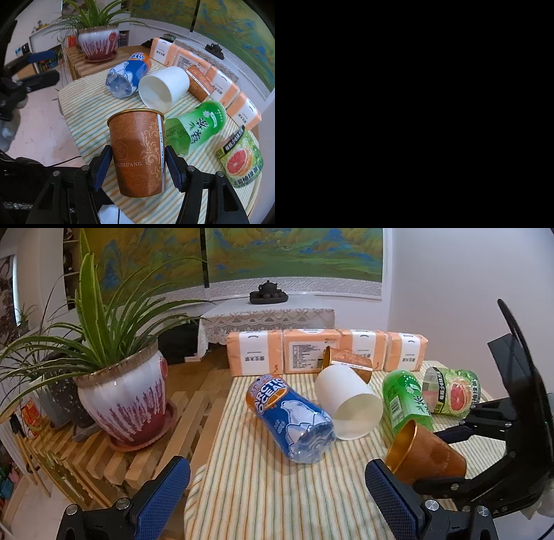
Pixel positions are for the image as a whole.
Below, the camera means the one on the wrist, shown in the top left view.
Measured across, the brown paper cup at column 137, row 148 comes to 53 mm.
The Euclidean distance from the brown paper cup at column 137, row 148 to the striped tablecloth at column 96, row 110 measures 138 mm.
